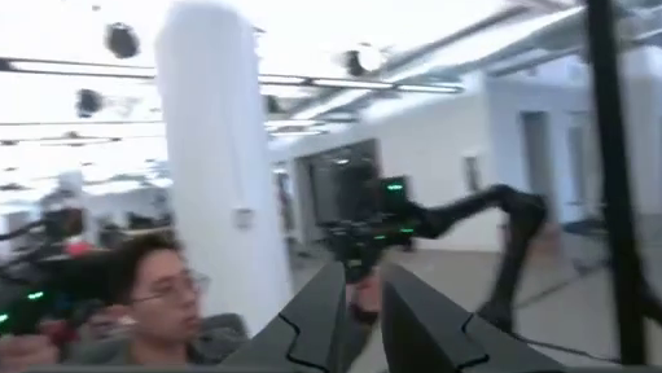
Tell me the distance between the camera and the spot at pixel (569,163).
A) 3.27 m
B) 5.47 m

B) 5.47 m

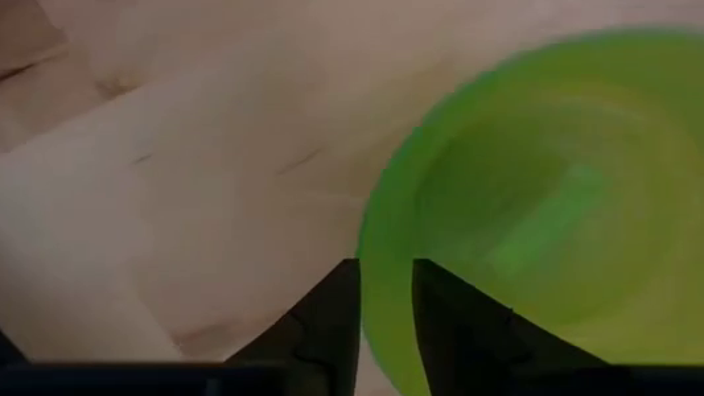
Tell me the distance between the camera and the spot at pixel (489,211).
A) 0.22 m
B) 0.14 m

B) 0.14 m

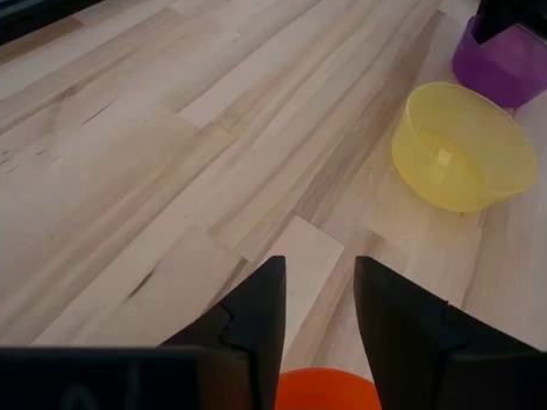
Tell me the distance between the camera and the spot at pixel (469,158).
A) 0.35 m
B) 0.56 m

A) 0.35 m

